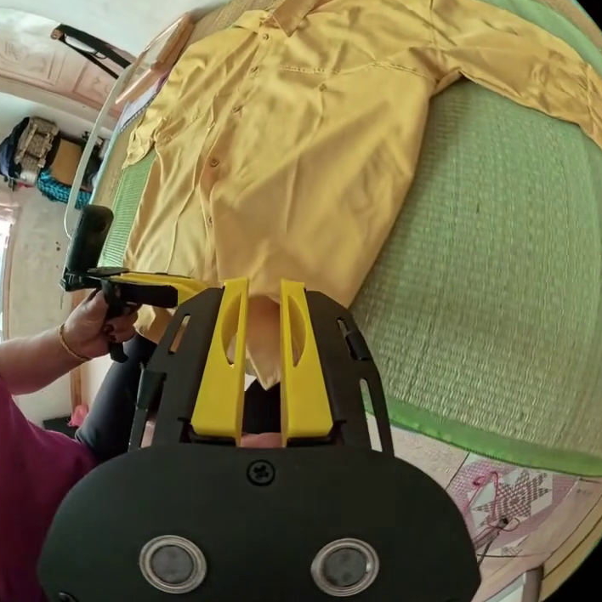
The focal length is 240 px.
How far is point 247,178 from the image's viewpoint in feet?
0.957

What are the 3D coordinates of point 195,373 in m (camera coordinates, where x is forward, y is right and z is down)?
(0.069, -0.033, 0.024)

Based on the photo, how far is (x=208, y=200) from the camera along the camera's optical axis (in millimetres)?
333

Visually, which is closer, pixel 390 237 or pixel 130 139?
pixel 390 237

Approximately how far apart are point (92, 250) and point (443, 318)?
1.241ft

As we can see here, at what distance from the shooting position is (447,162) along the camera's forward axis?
0.192 m

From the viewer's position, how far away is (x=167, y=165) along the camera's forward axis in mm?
402

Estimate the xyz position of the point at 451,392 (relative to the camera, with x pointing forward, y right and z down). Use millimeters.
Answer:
(184, 136, 81)

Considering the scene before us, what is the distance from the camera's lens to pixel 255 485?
0.044m

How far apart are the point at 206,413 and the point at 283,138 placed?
322 mm

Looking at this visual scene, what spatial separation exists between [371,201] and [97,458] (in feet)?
2.036

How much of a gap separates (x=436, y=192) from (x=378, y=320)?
0.446ft

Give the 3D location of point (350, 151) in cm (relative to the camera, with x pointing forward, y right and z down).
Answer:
(22.8, 5.9, -16.0)

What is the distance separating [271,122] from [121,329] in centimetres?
34.8

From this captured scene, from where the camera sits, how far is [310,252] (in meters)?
0.239

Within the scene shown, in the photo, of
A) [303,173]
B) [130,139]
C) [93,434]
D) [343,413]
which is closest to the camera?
[343,413]

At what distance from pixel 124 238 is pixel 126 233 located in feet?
0.046

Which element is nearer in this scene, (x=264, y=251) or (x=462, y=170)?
(x=462, y=170)

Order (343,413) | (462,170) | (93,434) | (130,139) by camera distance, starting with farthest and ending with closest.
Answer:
(130,139) > (93,434) > (462,170) > (343,413)

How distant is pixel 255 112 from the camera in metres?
0.297

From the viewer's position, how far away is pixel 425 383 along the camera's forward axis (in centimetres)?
19.5

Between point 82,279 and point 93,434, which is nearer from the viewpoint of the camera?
point 82,279

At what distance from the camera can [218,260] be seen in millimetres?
300
